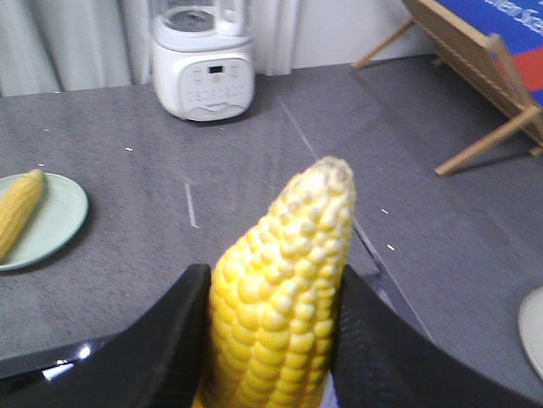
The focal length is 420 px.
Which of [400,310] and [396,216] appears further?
[396,216]

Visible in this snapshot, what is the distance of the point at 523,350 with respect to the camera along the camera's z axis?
22.30 inches

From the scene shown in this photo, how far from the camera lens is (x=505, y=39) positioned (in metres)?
0.809

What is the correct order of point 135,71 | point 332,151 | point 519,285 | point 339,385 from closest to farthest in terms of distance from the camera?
point 339,385 → point 519,285 → point 332,151 → point 135,71

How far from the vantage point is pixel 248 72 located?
83.8 cm

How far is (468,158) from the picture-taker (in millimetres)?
801

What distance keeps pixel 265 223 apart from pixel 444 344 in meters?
0.554

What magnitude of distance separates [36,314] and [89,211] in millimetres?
187

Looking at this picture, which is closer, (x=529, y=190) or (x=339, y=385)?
(x=339, y=385)

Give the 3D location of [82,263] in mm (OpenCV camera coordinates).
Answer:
(-275, 110, 618)

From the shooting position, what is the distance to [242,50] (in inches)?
31.95

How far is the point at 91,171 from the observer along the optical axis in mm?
762

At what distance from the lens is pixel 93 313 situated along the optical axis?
56.1 cm

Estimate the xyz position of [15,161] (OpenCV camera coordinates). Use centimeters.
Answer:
(-46.1, -4.6, 76.6)

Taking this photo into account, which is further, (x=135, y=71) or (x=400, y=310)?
(x=135, y=71)

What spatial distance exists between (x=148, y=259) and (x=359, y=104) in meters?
0.619

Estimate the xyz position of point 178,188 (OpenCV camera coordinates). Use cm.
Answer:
(-16.5, 0.1, 74.8)

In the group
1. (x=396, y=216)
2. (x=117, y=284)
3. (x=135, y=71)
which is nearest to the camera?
(x=117, y=284)

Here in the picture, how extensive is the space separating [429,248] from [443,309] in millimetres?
113

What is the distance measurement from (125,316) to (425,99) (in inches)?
32.87

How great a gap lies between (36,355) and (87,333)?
0.202 ft

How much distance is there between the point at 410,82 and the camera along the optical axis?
109.7cm

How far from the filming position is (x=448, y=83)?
43.32 inches
